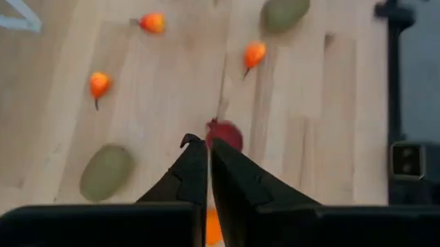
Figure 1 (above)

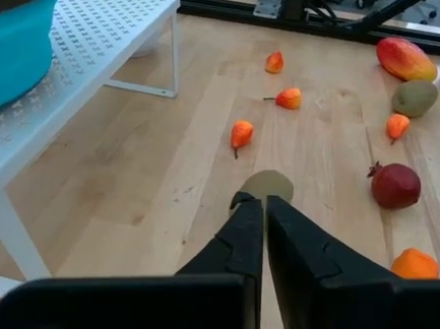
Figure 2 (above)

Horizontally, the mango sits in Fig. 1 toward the left.
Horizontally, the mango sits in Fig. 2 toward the right.
